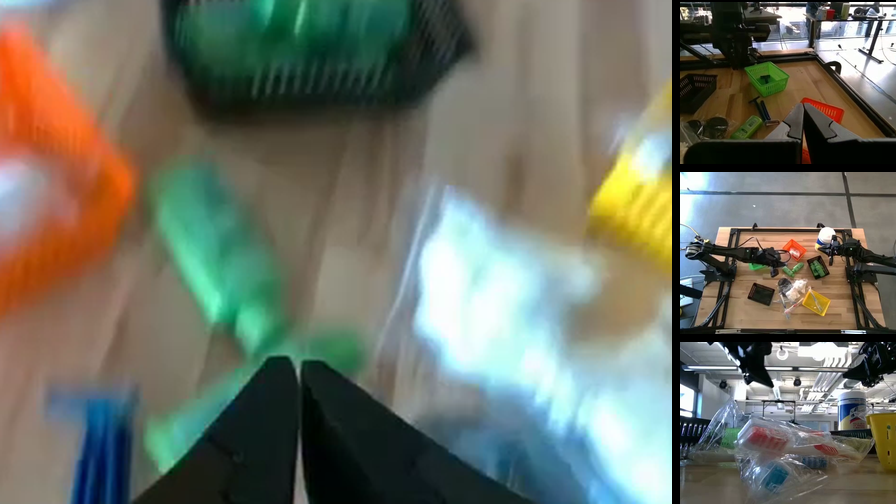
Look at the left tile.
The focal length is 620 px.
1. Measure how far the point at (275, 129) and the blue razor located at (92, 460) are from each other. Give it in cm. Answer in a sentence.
The Euclidean distance from the point at (275, 129) to the blue razor located at (92, 460) measures 19.9 centimeters.
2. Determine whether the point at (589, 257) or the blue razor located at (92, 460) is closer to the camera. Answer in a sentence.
Between the point at (589, 257) and the blue razor located at (92, 460), the one closer to the camera is the blue razor located at (92, 460).
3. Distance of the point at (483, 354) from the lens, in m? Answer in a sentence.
From the viewpoint of this photo, the point at (483, 354) is 0.287 meters away.
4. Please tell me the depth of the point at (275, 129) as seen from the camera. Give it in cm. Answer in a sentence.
The distance between the lens and the point at (275, 129) is 34.4 centimeters.
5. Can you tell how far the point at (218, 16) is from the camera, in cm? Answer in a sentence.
The distance between the lens and the point at (218, 16) is 33.2 centimeters.
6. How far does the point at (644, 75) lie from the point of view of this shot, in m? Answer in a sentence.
The point at (644, 75) lies at roughly 0.421 meters from the camera.
